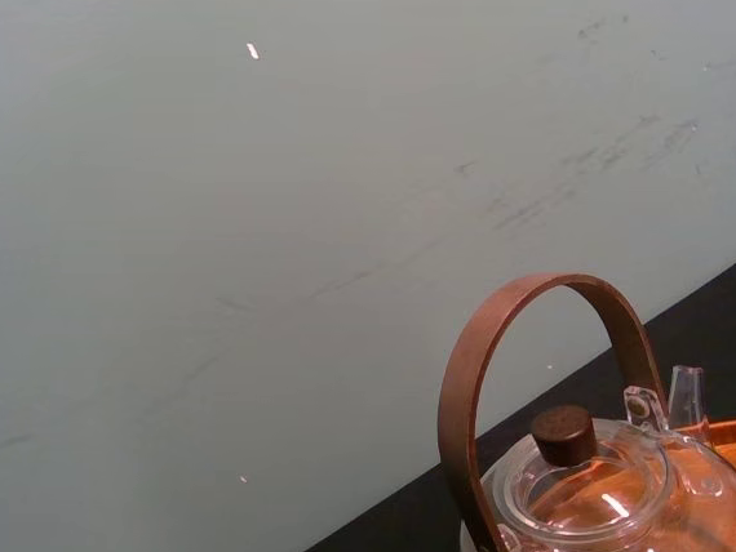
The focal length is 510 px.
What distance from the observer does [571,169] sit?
44.5 cm

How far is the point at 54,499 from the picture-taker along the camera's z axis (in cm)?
38.3

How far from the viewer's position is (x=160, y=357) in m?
0.383

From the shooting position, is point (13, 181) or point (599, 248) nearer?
point (13, 181)

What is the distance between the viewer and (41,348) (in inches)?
14.32

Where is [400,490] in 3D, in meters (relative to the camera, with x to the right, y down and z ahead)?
(0.029, 0.186, 0.440)

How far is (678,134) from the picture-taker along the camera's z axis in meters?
0.468

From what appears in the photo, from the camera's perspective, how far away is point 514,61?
0.415 meters

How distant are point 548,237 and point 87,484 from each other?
0.421 metres

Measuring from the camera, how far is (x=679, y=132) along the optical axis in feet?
1.535

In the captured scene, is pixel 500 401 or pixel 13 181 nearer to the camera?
pixel 13 181

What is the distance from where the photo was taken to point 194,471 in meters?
0.402

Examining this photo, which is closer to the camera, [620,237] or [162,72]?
[162,72]

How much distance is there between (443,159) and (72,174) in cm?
26.9

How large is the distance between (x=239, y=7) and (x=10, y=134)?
0.173 m

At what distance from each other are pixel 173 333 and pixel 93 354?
0.056 metres

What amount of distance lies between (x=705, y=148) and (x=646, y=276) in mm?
136

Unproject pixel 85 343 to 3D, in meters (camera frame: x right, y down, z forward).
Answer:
(-0.201, 0.048, 0.370)

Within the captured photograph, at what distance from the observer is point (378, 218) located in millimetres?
406

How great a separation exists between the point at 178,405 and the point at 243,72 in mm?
250

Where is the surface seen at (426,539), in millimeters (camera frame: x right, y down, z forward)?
(43, 194, 372)
